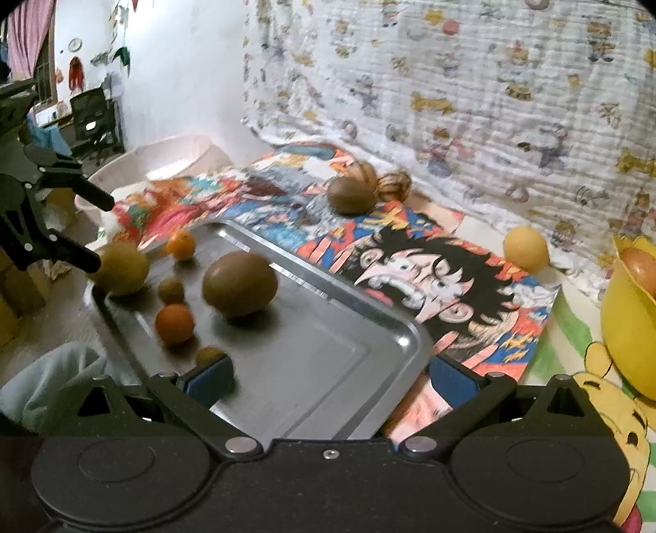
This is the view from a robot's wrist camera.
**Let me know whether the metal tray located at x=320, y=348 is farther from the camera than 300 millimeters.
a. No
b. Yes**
a

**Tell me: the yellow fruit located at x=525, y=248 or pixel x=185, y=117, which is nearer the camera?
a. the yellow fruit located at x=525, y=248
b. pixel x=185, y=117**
a

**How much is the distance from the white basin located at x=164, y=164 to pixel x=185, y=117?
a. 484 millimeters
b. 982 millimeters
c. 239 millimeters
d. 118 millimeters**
c

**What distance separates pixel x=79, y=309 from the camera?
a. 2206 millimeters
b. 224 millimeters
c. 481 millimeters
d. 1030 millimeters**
d

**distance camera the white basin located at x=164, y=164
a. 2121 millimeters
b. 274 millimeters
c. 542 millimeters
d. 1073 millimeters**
d

